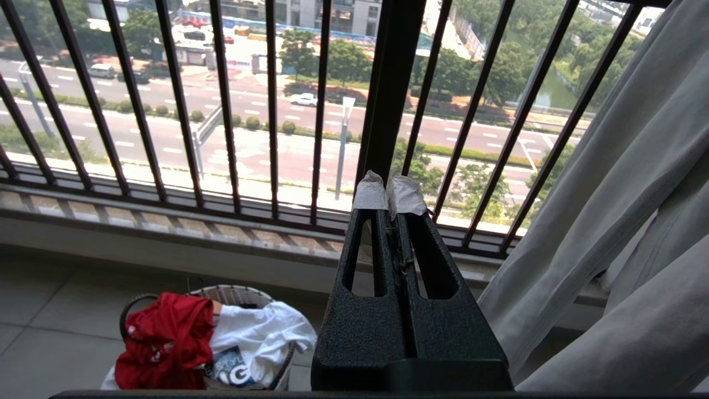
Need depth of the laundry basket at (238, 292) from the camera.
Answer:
Roughly 37 inches.
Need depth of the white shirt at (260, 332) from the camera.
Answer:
Roughly 33 inches.
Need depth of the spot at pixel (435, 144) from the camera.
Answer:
Roughly 39 inches.
